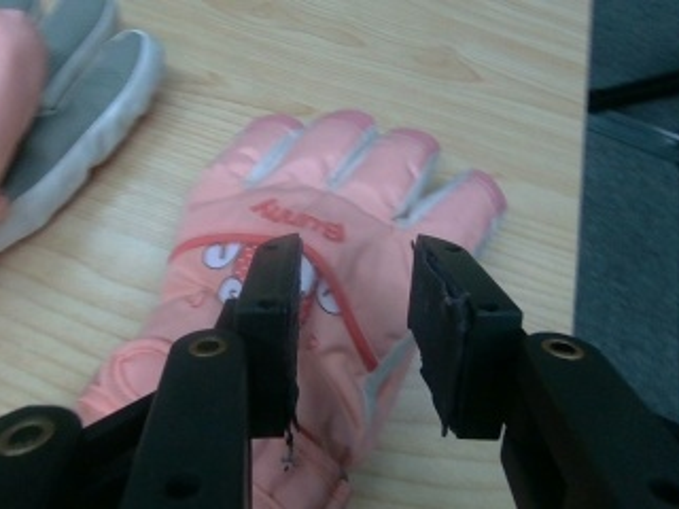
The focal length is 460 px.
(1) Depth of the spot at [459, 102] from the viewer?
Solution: 25.1 centimetres
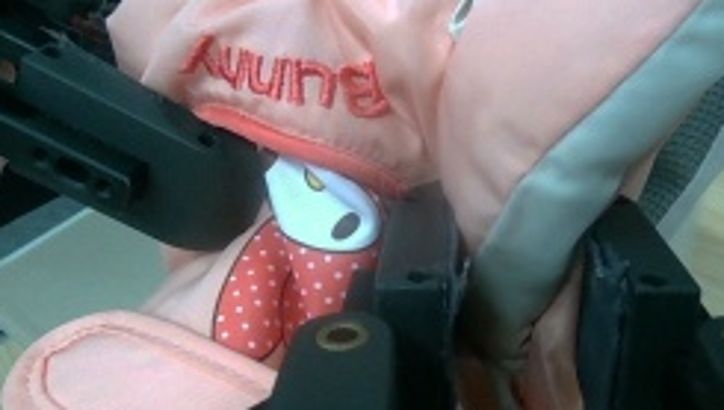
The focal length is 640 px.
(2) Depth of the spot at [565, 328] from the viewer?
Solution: 8.7 centimetres
